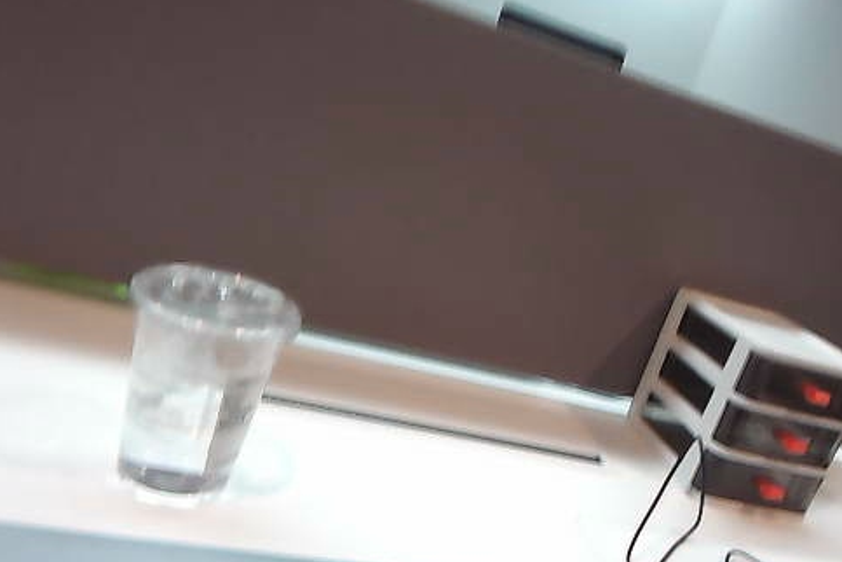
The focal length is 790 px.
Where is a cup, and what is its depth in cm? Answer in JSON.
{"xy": [213, 330], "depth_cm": 43.5}
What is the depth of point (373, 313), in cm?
77.1
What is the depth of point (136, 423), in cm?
46.1
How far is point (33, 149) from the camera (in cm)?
65.5
